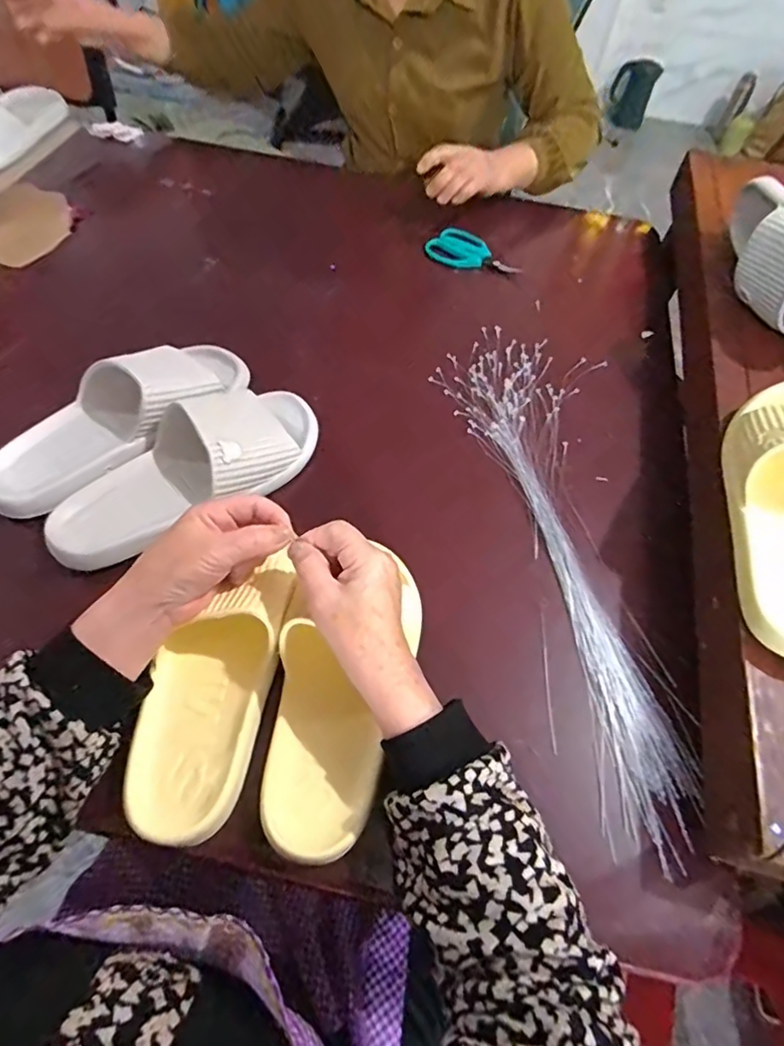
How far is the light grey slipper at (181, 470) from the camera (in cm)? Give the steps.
Edges: (44, 532), (312, 409)
True size parallel to the image plane ≈ 28.2 cm
Size in the image = √((312 - 44)² + (532 - 409)²) = 295 px
Focal length ≈ 540 px
Depth = focal length × true size / size in the image = 540 × 28.2 / 295 = 51.6 cm
